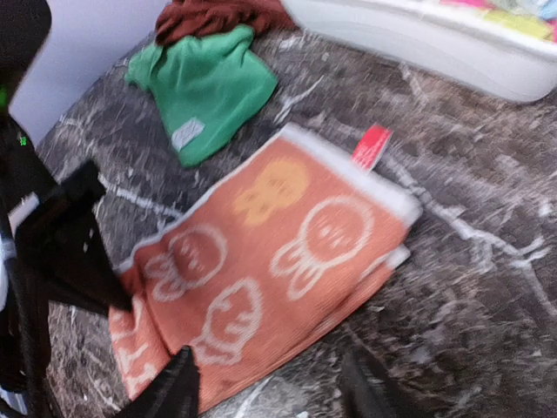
Which word should go in the gap of 'in real life, the orange towel near (292, 241) is ___ than the red tag near (372, 145)', smaller or bigger?
Options: bigger | smaller
bigger
Which half of the frame is the better place to drop a tool that must not touch the part of the rust-brown towel near (190, 17), left or right?
Options: right | left
right
